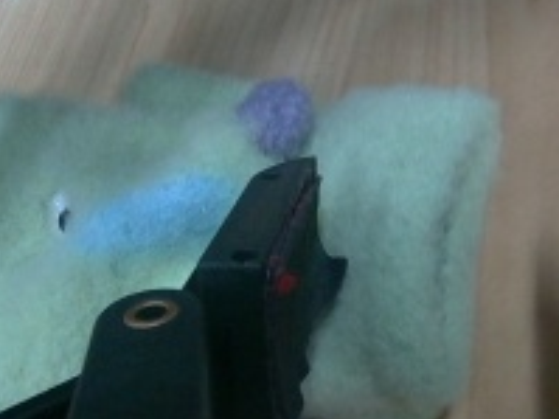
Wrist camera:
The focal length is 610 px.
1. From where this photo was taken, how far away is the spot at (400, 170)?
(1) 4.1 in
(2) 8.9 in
1
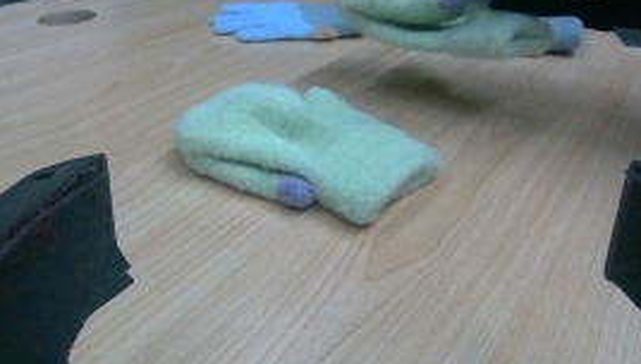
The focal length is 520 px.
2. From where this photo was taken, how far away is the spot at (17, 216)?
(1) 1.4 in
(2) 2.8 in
2
